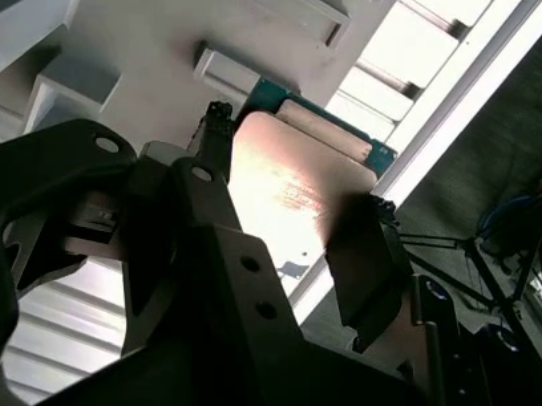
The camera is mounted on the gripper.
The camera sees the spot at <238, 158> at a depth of 14.2 cm.
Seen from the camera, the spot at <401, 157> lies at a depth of 32.8 cm.
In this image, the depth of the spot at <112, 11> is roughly 26.8 cm.
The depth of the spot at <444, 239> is 129.0 cm.
